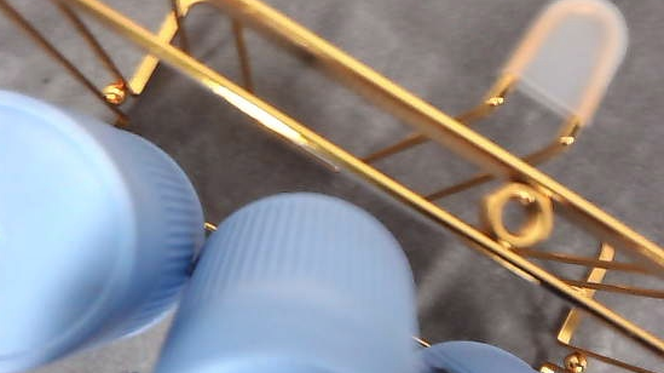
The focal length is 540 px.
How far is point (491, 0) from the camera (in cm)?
25.3
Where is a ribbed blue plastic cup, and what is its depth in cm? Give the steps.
Position in the image: (50, 229)
Edge pixels: (46, 361), (47, 105)
Size in pixels = sqrt((47 - 46)^2 + (361 - 105)^2) = 256 px
Actual size: about 5.0 cm
Depth = focal length * actual size / size in pixels = 540 * 5.0 / 256 = 10.5 cm
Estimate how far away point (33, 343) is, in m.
0.10
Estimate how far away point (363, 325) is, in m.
0.10
